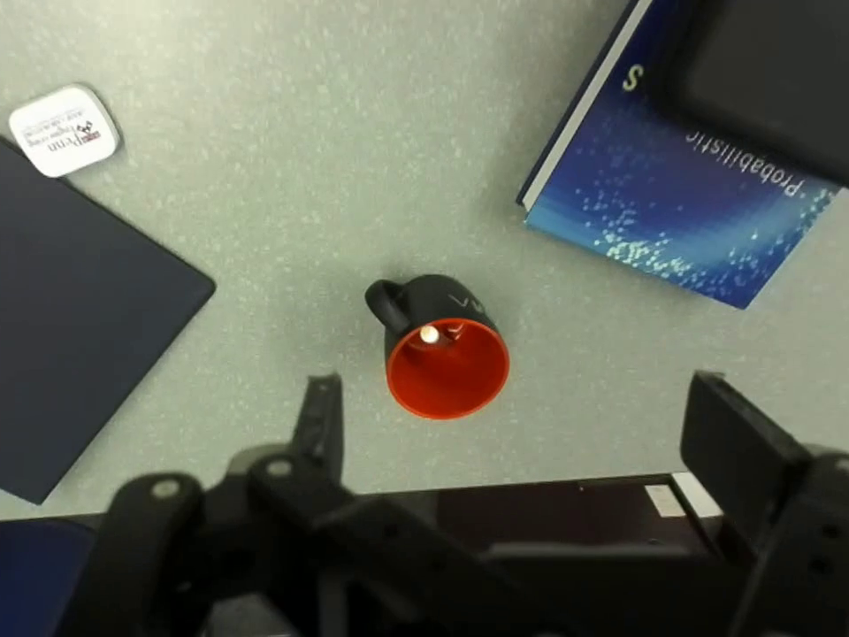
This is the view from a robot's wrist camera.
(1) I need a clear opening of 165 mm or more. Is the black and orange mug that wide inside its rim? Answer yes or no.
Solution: No.
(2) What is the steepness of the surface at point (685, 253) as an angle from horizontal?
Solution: 1°.
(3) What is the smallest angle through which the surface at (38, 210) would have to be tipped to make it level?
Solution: 2°.
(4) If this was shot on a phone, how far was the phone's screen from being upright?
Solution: 58°.
